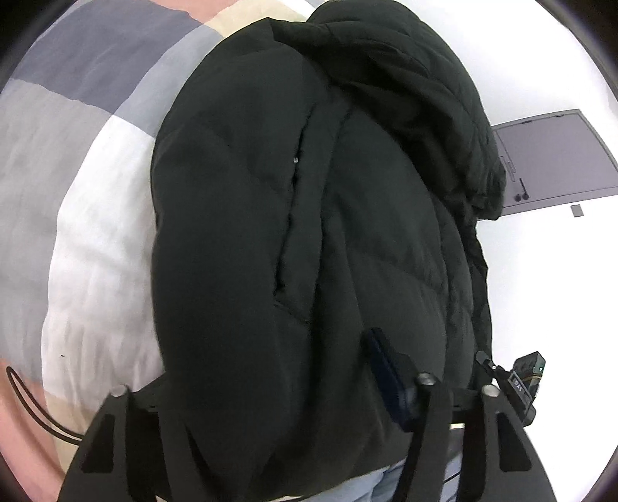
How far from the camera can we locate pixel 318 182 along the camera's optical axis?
13.2cm

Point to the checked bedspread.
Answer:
[88,201]

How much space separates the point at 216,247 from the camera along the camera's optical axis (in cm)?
8.0

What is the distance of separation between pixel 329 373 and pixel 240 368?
0.043 metres

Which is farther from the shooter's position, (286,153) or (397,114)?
(397,114)

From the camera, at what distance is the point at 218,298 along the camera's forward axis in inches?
3.01

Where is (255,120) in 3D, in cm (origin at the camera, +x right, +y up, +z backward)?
(-2.5, 7.5, -10.0)

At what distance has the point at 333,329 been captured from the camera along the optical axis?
11.1cm

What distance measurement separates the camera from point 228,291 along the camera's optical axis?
79 millimetres

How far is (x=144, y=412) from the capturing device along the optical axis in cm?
5.8

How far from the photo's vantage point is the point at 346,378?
0.333 ft

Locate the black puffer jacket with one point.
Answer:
(309,231)

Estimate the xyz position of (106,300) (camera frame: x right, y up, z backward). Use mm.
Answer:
(-96, -15, -84)

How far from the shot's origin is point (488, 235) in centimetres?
119.1

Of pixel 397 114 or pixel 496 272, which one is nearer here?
pixel 397 114

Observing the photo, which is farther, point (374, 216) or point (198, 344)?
point (374, 216)

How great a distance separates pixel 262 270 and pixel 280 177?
0.169 ft

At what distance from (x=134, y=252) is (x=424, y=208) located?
220 millimetres

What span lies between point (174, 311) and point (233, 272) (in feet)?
0.083
